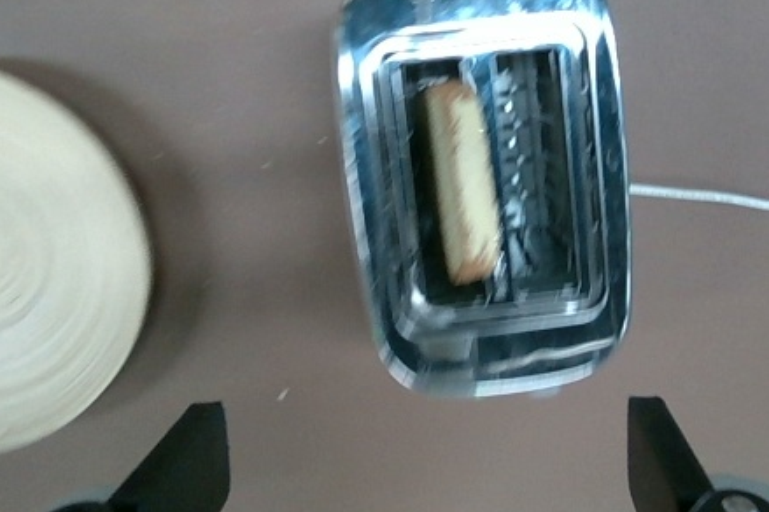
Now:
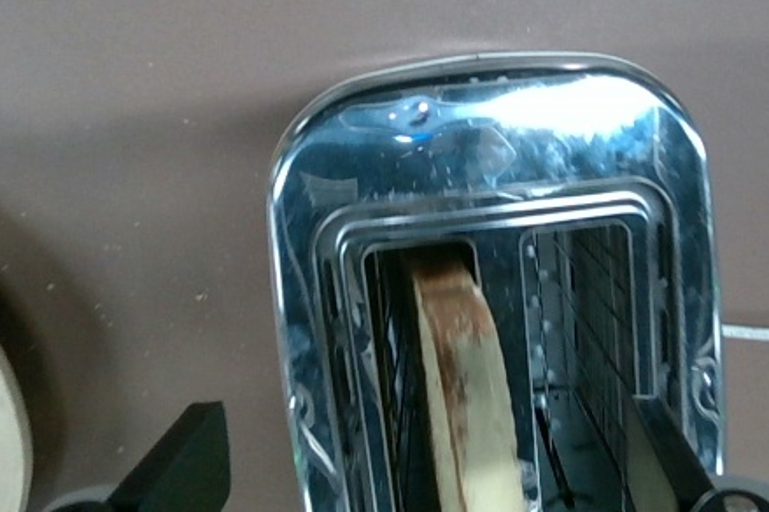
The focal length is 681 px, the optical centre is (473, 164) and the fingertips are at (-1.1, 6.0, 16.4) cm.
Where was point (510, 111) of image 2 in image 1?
out of view
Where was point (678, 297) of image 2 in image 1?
[593, 98]
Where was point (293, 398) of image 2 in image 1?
[351, 159]
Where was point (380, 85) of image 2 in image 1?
out of view
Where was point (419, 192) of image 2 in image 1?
[430, 24]
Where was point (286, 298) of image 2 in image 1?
[346, 97]
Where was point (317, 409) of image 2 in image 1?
[367, 167]
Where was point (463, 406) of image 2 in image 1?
[457, 133]
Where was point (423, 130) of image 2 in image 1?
out of view
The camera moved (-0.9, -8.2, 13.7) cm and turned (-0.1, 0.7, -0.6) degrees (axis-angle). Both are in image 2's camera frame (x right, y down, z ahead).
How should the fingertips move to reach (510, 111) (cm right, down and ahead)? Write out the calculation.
Same point in image 1: out of view, so can't triangulate
Estimated depth ~ 21.7 cm
Right of the camera = (x - centre x) * depth / focal length = (510 - 473) * 21.7 / 681 = 1.2 cm
Down from the camera = (y - centre y) * depth / focal length = (111 - 164) * 21.7 / 681 = -1.7 cm
Offset = (right, down, depth) - fingertips = (1.2, -1.7, 21.7) - (-1.1, 6.0, 16.4) = (2.3, -7.7, 5.3) cm
Between the fingers? no
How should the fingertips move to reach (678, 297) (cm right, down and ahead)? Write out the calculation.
Same point in image 1: (593, 98)
Lens distortion: small
Corrected for the turn = (593, 98) rotated by (0.1, -0.7, 0.6) degrees = (585, 98)
Parallax in y = 98 - 297 = -199 px
Pixels from centre = 98 - 164 = -66 px
Depth = (focal length * move down - pixels from centre * move ahead) / parallax = (681 * (-8.2) - (-66) * 13.7) / (-199) = (-5584.2 - (-904.2)) / (-199) = -4680 / (-199) = 23.5 cm
Right of the camera = (x - centre x) * depth / focal length = (678 - 473) * 23.5 / 681 = 7.1 cm
Down from the camera = (y - centre y) * depth / focal length = (297 - 164) * 23.5 / 681 = 4.6 cm
Offset = (right, down, depth) - fingertips = (7.1, 4.6, 23.5) - (-1.1, 6.0, 16.4) = (8.2, -1.4, 7.1) cm
Between the fingers? no
